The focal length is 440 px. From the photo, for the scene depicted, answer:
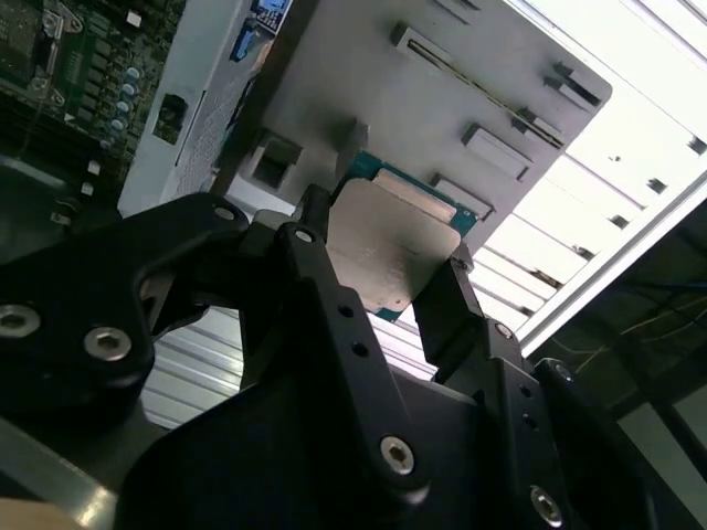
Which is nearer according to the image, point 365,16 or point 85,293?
point 85,293

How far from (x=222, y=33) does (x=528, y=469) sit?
0.164 meters

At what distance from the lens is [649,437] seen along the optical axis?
5.284 feet

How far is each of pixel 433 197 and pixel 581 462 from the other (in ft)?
0.265

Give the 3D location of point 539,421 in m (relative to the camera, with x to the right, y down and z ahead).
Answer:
(0.037, 0.031, 0.086)

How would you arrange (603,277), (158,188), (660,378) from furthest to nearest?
(660,378), (603,277), (158,188)

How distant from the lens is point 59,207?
0.329 metres

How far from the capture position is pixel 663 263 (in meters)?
1.308

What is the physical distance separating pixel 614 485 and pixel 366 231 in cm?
9.0

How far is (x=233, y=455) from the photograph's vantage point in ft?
0.196

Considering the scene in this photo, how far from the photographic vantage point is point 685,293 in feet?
4.536

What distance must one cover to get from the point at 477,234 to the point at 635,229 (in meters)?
0.142

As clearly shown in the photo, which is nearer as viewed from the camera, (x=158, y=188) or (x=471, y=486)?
(x=471, y=486)

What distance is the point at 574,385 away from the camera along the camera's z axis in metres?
0.107

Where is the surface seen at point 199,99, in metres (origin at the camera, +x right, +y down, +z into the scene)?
(-0.060, -0.064, 0.170)

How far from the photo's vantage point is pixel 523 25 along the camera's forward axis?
0.974 feet

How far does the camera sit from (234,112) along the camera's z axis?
0.290 meters

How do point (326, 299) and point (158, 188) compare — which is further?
point (158, 188)

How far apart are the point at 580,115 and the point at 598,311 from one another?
1.301m

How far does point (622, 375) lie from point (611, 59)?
1.650 m

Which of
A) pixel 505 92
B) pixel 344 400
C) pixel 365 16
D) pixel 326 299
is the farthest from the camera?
pixel 505 92

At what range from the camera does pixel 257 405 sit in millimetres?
68

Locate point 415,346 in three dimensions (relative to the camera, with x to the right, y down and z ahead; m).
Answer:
(0.068, 0.089, 0.468)
